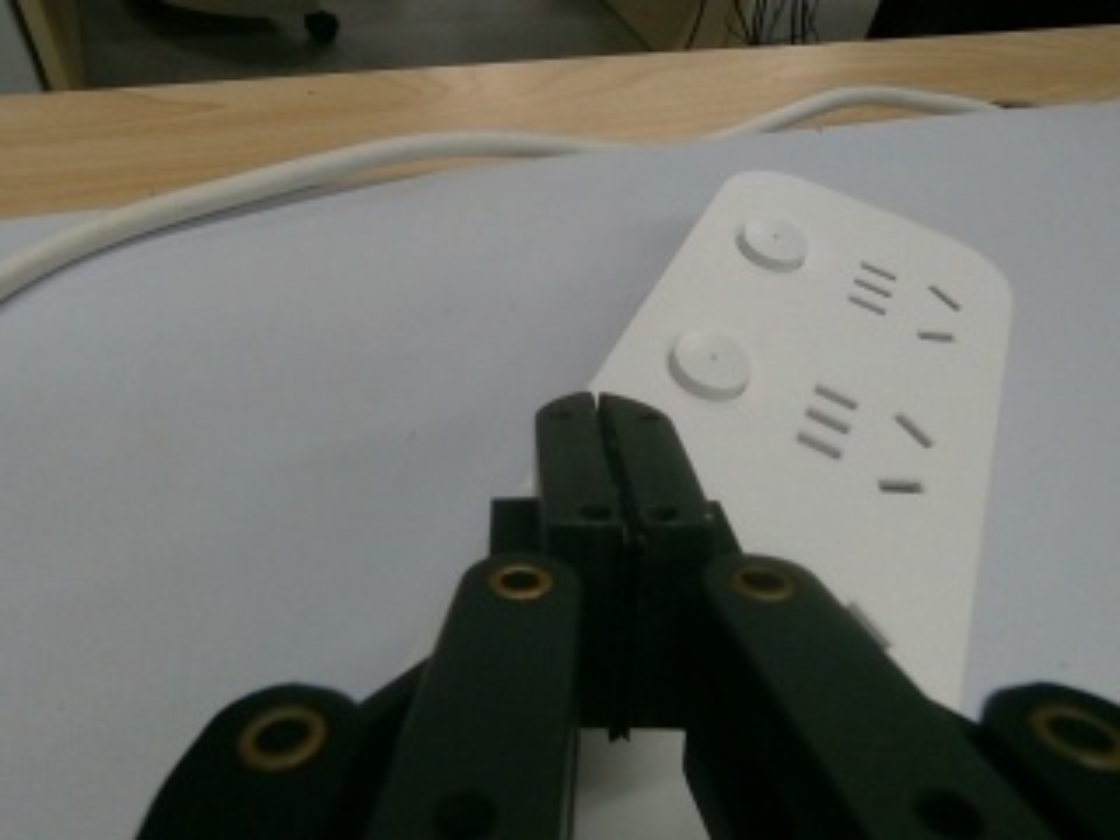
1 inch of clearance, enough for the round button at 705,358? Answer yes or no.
yes
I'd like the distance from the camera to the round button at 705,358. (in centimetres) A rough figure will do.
13 centimetres
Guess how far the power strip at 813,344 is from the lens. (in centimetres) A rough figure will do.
14 centimetres
